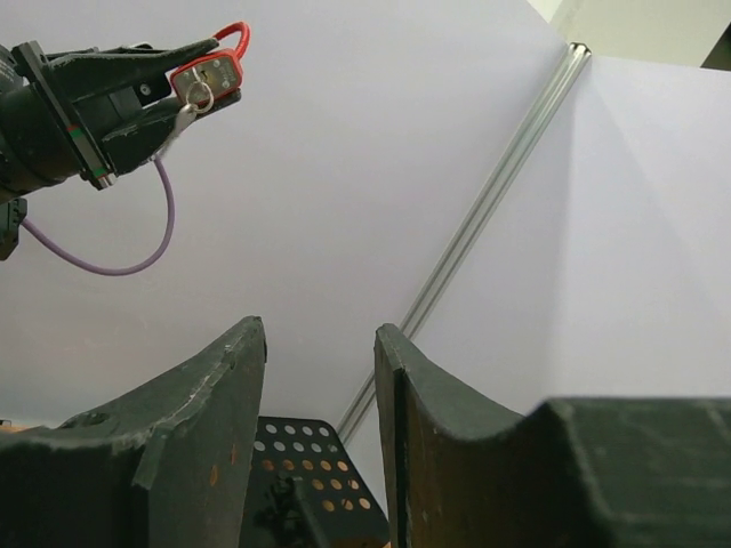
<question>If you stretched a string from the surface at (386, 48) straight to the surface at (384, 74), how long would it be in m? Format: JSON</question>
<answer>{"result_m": 0.038}</answer>
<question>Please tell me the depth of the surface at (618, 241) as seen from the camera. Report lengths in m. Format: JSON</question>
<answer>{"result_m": 0.774}</answer>
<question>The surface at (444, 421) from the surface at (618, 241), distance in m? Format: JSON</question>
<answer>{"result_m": 0.801}</answer>
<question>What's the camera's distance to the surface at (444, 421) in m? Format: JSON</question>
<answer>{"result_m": 0.072}</answer>
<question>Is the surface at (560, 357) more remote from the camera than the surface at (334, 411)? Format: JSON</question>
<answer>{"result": false}</answer>
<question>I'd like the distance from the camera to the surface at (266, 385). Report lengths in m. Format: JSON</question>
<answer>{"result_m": 0.943}</answer>
